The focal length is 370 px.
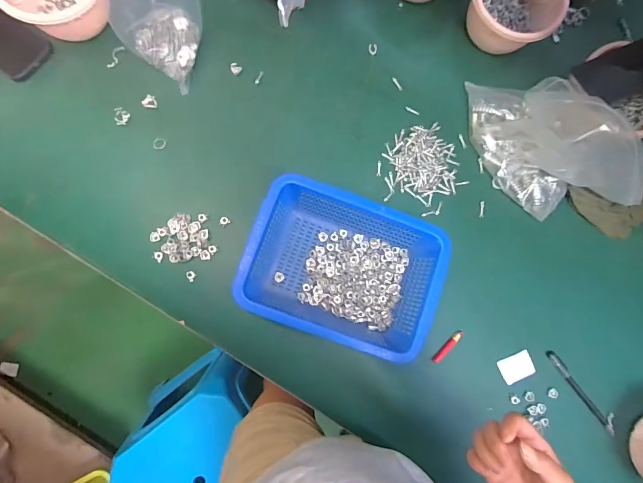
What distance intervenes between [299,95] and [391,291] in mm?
356

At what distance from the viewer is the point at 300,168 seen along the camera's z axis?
609mm

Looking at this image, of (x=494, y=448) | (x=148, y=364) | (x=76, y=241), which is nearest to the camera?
(x=494, y=448)

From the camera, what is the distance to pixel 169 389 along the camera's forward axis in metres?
1.018

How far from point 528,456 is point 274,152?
50.4 cm

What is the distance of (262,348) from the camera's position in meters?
0.572

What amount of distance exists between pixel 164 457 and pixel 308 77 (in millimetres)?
787

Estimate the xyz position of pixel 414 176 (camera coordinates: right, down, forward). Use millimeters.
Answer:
(151, -105, 599)

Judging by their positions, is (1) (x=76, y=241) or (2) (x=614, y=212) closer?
(1) (x=76, y=241)

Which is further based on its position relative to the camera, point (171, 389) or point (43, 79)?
point (171, 389)

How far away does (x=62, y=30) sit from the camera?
1.808 ft

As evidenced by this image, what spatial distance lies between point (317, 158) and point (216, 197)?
17.6cm

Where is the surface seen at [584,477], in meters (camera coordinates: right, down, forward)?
(0.408, 0.366, 0.573)

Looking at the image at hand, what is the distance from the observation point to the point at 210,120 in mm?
590

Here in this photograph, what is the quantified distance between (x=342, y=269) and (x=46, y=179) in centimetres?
45.7

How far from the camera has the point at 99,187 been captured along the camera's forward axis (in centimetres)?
55.1

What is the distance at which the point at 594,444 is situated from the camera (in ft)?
1.899

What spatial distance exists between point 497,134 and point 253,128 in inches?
15.61

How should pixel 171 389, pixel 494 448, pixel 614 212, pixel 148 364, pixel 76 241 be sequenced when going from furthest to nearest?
pixel 148 364
pixel 171 389
pixel 614 212
pixel 76 241
pixel 494 448

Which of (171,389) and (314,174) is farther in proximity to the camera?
(171,389)

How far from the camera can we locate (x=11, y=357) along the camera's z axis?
1131 mm

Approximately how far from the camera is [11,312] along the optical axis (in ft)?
3.679

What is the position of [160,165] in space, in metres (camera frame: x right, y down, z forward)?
(-0.247, -0.117, 0.568)
